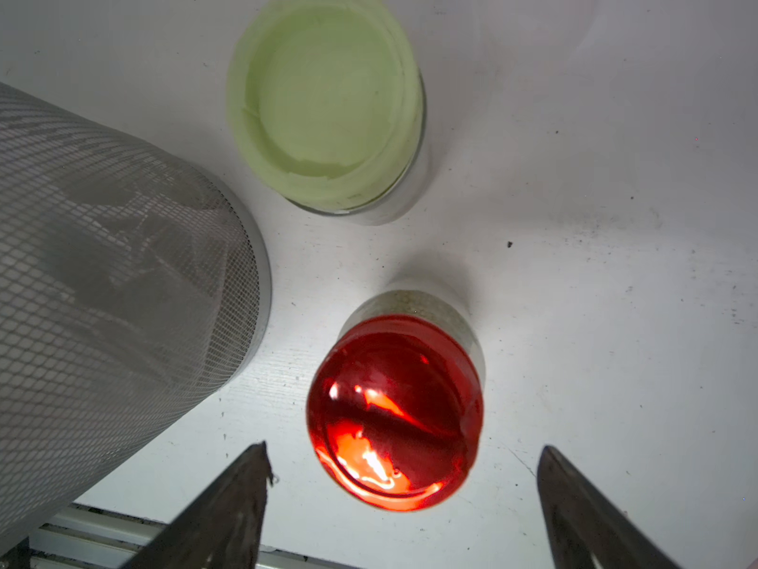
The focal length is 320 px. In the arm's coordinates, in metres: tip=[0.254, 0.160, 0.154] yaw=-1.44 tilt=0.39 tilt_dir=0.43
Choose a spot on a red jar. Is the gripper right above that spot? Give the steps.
Red jar: at (395, 413)
Where the gripper would land: (405, 446)
Gap right in the image ≈ -0.004 m
Gap up in the image ≈ 0.011 m
Image right, in the arm's axes = (cos(yaw), sin(yaw)) = (cos(-1.44), sin(-1.44)) = (0.130, -0.991)
Image up, in the arm's axes = (-sin(yaw), cos(yaw)) = (0.991, 0.130)
Move = gap right * image right + gap up * image up = -0.004 * (0.130, -0.991) + 0.011 * (0.991, 0.130) = (0.010, 0.005) m
Target = tip + move = (0.254, 0.160) + (0.010, 0.005) = (0.264, 0.165) m
Distance to move = sqrt(0.010^2 + 0.005^2) = 0.011 m
Lined up (within 0.02 m)? 0.011 < 0.02, so yes
